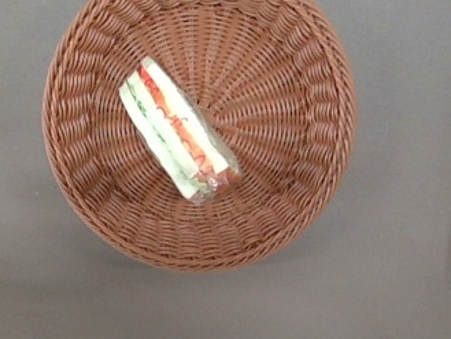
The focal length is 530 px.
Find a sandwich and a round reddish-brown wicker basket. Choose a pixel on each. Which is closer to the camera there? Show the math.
Sandwich: at (178, 132), depth: about 45.8 cm
Round reddish-brown wicker basket: at (291, 195), depth: about 54.3 cm
Compare the depths: 45.8 < 54.3
Answer: sandwich
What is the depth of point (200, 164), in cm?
44.3
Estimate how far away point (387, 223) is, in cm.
58.5
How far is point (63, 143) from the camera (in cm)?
51.2
